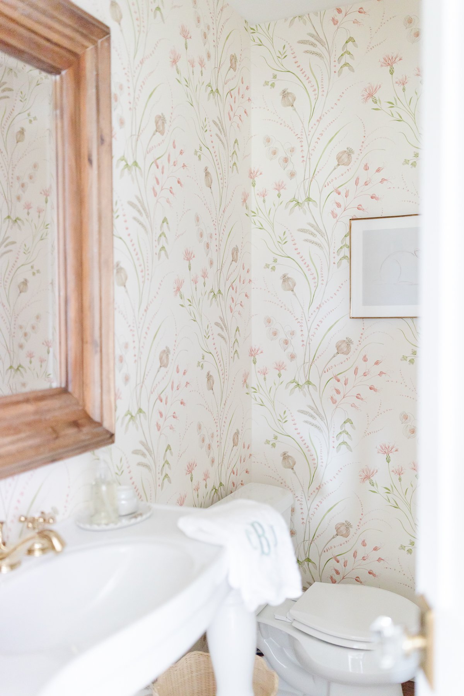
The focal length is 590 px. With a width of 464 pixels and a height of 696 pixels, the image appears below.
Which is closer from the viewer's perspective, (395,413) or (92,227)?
(92,227)

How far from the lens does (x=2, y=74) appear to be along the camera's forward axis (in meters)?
1.15

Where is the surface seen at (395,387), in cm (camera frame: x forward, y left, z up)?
(218, -61, -15)

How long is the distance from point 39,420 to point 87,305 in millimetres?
303

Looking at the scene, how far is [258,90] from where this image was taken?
7.73 feet

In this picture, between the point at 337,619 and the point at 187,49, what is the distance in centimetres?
183

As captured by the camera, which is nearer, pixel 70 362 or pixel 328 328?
pixel 70 362

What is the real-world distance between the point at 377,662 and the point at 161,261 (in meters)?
1.30

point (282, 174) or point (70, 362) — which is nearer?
point (70, 362)

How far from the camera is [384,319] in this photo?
2182mm

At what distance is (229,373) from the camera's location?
2.20 meters

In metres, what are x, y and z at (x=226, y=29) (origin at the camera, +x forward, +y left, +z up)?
(2.14, 0.02, 1.16)

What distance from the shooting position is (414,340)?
215 cm

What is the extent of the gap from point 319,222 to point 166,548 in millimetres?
1498

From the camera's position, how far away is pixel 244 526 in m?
1.16

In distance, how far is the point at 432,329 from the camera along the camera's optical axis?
1.83ft

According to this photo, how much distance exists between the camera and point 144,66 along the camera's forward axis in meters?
1.61

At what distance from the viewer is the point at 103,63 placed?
54.1 inches

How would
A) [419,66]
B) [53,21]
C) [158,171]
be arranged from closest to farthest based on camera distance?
[53,21], [158,171], [419,66]

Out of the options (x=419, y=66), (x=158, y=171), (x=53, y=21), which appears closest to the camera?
(x=53, y=21)

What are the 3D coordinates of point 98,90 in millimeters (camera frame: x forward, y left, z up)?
(1358, 308, 596)

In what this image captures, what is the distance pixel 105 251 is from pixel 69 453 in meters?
0.48

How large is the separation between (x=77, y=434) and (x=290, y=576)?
54 cm
